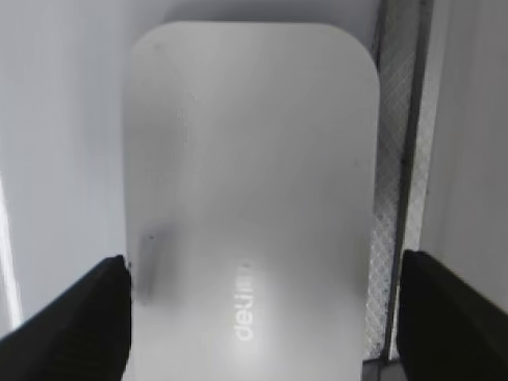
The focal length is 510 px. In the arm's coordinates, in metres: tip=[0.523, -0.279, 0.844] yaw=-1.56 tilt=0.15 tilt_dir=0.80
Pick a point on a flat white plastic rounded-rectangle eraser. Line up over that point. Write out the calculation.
Flat white plastic rounded-rectangle eraser: pixel (249, 211)
Spot straight below the gripper: (263, 276)
Error right in the image ~ -0.004 m
Error up in the image ~ 0.017 m
Image right, in the arm's axes = (cos(yaw), sin(yaw)) = (cos(-1.56), sin(-1.56)) = (0.011, -1.000)
Image up, in the arm's axes = (-sin(yaw), cos(yaw)) = (1.000, 0.011)
Move = error right * image right + error up * image up = -0.004 * (0.011, -1.000) + 0.017 * (1.000, 0.011) = (0.017, 0.004) m
Target = tip + move = (0.523, -0.279) + (0.017, 0.004) = (0.540, -0.275) m
Distance to move = sqrt(0.017**2 + 0.004**2) = 0.017 m
Lined up before moving (within 0.02 m)? 0.017 < 0.02, so yes
